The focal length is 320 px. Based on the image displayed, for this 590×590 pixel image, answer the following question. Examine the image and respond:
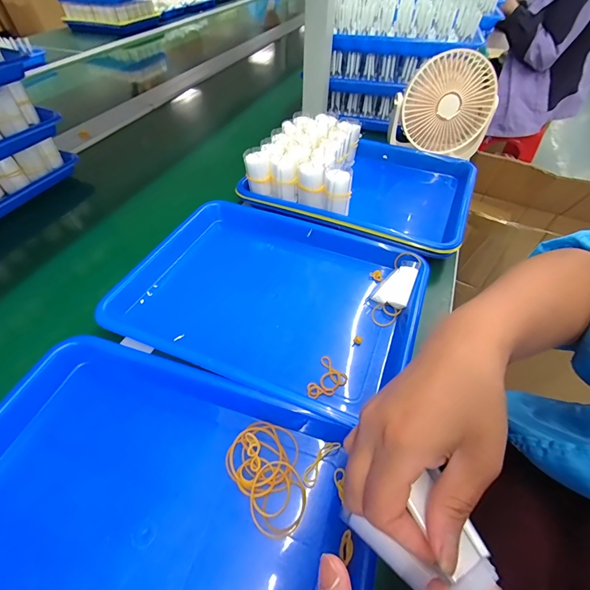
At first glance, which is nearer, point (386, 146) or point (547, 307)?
point (547, 307)

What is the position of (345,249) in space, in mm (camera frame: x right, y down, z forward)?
(70, -62, 437)

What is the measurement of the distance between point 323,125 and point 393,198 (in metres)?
0.205

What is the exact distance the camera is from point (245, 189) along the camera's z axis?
482mm

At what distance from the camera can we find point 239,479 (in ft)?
0.864

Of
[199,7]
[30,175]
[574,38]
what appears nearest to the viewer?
[30,175]

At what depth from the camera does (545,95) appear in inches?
46.47

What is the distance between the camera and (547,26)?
40.58 inches

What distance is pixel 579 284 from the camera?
250mm

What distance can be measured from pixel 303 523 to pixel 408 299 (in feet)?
0.800

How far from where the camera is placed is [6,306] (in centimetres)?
54.2

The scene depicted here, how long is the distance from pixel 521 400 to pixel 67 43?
1.845 metres

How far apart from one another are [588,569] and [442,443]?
5.39 inches

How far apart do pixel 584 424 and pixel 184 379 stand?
0.342 meters

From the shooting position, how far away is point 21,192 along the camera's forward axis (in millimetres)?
514

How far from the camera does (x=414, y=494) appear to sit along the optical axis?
0.574 ft

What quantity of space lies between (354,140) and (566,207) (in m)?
0.691

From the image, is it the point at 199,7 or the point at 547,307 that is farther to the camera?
the point at 199,7

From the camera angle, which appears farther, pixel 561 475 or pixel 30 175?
pixel 30 175

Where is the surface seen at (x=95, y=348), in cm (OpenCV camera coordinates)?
(-20.0, 5.4, 32.0)

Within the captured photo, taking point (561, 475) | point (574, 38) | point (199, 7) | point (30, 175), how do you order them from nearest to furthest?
point (561, 475) < point (30, 175) < point (574, 38) < point (199, 7)

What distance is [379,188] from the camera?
62.2 cm

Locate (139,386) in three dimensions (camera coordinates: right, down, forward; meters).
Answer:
(-0.153, 0.090, 0.314)
